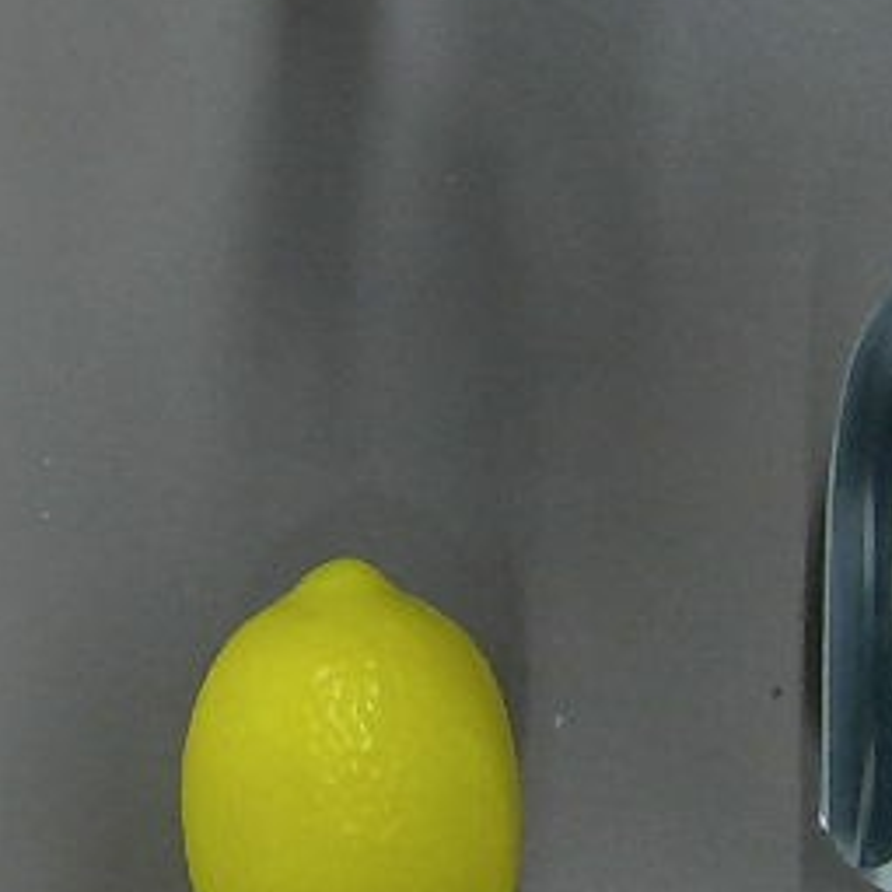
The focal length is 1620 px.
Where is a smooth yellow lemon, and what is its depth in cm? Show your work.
Location: (351, 771)
Endpoints: (183, 818), (519, 818)
Apparent size = 519 - 183 = 336 px
Real size ≈ 6.1 cm
Depth = focal length × real size / apparent size = 1620 × 6.1 / 336 = 29.4 cm
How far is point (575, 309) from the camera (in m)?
0.36
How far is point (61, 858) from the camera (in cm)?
34.9
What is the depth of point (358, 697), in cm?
28.9
